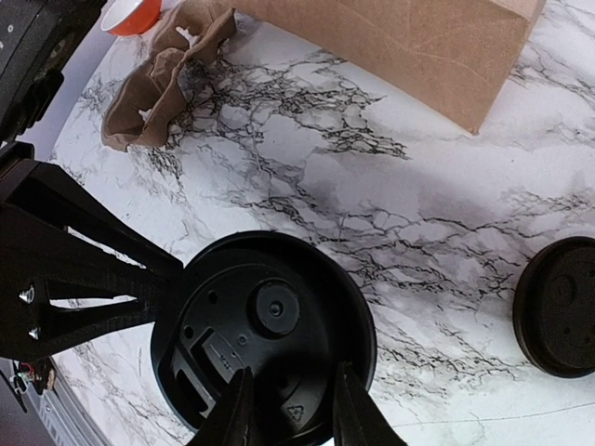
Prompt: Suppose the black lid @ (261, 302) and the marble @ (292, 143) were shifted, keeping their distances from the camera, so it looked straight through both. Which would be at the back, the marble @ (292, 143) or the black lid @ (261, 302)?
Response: The marble

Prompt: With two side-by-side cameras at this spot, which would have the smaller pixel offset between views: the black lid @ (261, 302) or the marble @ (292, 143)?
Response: The marble

